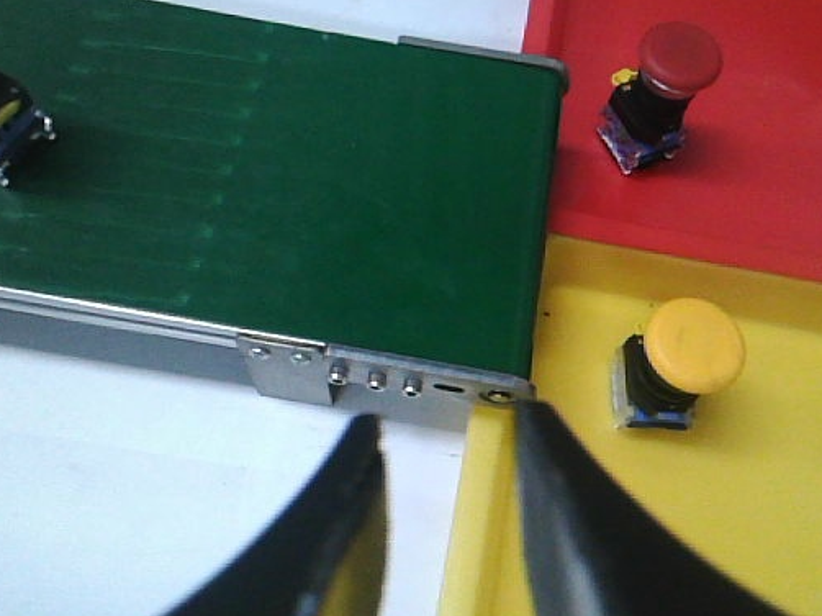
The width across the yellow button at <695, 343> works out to 0.037m.
